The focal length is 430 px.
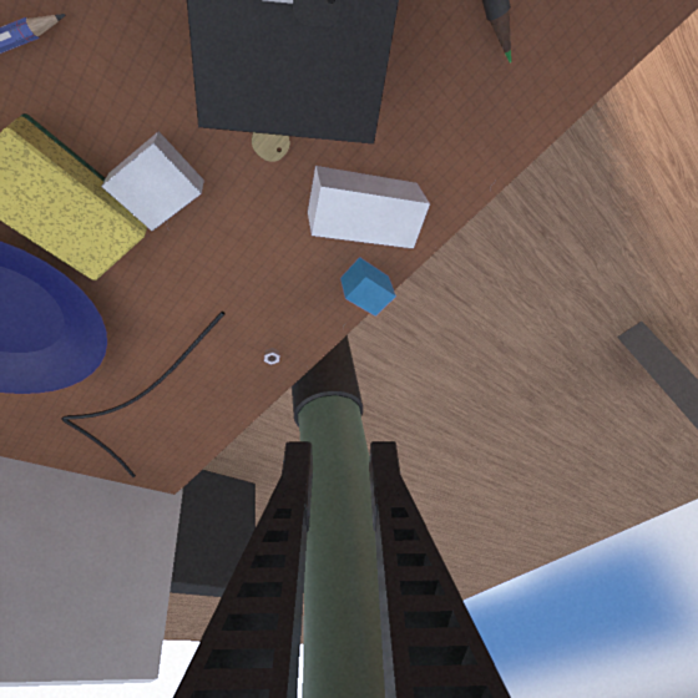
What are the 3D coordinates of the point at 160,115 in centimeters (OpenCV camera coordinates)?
(-13.4, -16.6, 30.7)

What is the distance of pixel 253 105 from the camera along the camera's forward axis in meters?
0.224

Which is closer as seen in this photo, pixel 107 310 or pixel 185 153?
pixel 185 153

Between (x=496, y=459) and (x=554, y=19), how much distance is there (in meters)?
2.519

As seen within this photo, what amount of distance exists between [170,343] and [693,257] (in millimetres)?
1959

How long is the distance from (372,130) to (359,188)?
93 millimetres

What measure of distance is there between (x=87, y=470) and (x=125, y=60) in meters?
0.510

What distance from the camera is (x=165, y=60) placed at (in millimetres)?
285

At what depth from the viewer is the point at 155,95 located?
298mm

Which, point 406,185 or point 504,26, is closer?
point 504,26

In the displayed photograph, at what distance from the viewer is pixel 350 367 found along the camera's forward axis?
576mm

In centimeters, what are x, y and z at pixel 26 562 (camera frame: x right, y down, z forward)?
(-36.6, 24.3, 49.2)

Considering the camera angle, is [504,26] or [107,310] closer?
[504,26]

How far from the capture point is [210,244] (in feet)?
1.255

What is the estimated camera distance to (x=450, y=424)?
221.0 centimetres

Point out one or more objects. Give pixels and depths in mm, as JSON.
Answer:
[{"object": "sponge", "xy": [61, 201], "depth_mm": 306}, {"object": "block", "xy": [365, 208], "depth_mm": 339}, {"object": "nut", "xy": [272, 358], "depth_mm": 488}, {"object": "key", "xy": [269, 146], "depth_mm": 329}]

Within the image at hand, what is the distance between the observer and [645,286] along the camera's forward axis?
67.87 inches

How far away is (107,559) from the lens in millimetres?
549
